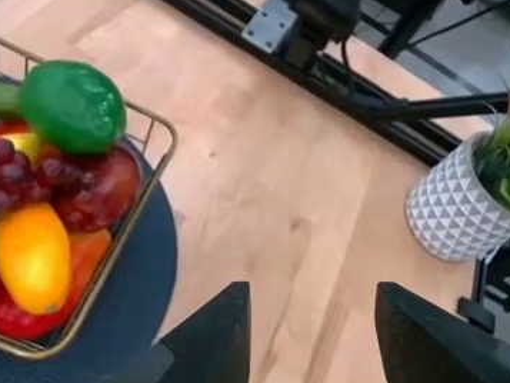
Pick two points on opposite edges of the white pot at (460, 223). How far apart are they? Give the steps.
Physical span: about 12.9 cm
Edges: (436, 165), (487, 253)
Span in the image = sqrt((487 - 436)^2 + (253 - 165)^2) = 102 px
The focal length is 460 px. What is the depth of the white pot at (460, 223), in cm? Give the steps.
Distance from the camera = focal length * physical span / span in the image = 460 * 12.9 / 102 = 58.2 cm
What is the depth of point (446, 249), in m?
0.60
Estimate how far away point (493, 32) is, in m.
2.78
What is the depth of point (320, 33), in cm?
61.9
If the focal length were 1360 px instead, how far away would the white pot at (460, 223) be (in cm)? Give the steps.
Distance from the camera = focal length * physical span / span in the image = 1360 * 12.9 / 102 = 172.0 cm
